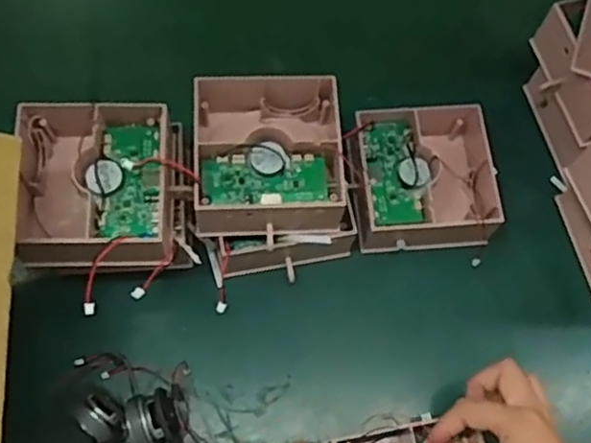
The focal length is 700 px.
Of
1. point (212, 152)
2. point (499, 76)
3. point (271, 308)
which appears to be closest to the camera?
point (212, 152)

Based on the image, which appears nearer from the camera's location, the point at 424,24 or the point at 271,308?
the point at 271,308

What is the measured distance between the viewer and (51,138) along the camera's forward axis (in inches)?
19.45

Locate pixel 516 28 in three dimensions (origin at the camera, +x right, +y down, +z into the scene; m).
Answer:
(0.199, -0.174, 0.630)

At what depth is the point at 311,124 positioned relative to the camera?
0.519 m

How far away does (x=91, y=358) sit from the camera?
0.497 metres

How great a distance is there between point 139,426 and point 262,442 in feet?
0.299

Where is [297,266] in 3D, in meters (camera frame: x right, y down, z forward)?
(0.002, 0.034, 0.531)

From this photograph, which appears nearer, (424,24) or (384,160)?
(384,160)

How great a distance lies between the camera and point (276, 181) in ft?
1.560

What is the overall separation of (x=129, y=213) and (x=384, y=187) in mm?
193

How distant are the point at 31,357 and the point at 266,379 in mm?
165

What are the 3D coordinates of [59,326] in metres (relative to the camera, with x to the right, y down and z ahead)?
(-0.167, 0.074, 0.494)

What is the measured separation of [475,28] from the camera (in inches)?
25.62

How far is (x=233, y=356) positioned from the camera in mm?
510

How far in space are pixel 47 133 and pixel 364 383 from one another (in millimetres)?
293

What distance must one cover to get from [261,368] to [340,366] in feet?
0.197

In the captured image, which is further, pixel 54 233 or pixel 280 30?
pixel 280 30

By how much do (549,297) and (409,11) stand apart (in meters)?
0.299

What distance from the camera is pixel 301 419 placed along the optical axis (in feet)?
1.658

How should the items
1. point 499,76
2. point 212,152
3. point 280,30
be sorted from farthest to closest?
point 280,30 > point 499,76 > point 212,152

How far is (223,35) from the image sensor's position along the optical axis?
2.325ft

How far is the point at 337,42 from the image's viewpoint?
0.696m
